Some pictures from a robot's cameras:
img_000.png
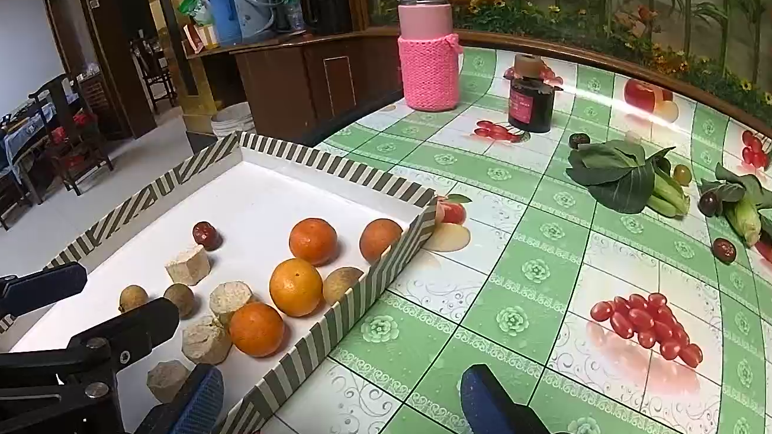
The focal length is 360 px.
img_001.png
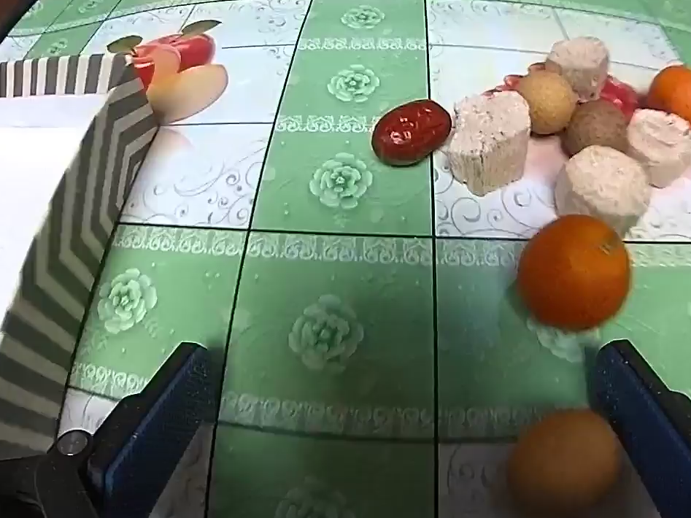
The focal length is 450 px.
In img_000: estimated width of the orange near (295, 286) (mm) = 32
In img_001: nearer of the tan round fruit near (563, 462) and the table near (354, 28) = tan round fruit
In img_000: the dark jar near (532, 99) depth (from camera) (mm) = 347
